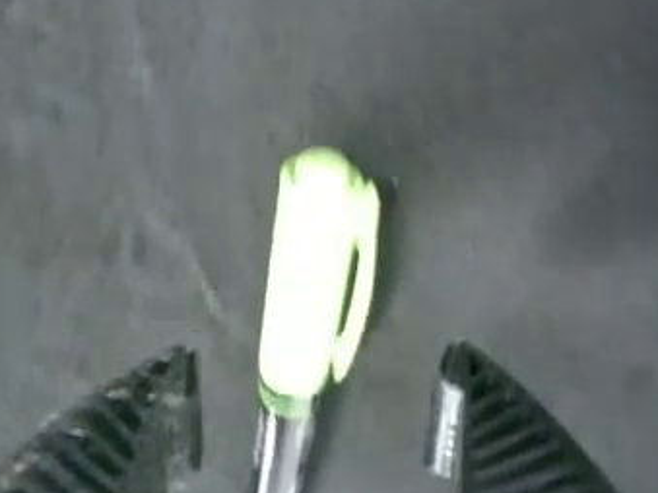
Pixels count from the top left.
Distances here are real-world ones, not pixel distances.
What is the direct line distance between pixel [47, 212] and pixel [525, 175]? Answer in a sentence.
Pixel [525, 175] lies at a distance from pixel [47, 212] of about 8 cm.
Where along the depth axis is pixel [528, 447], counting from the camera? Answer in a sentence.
From the viewpoint of this photo, pixel [528, 447] is 11 cm away.
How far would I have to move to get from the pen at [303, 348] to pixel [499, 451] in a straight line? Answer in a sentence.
Going straight from the pen at [303, 348] to pixel [499, 451] covers 5 cm.
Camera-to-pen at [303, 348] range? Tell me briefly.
The depth at the pen at [303, 348] is 14 cm.
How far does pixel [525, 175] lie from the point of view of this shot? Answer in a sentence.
Relative to the camera, pixel [525, 175] sits at a depth of 14 cm.
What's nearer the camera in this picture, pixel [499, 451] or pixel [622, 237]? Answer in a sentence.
From the camera's viewpoint, the closer of pixel [499, 451] and pixel [622, 237] is pixel [499, 451].
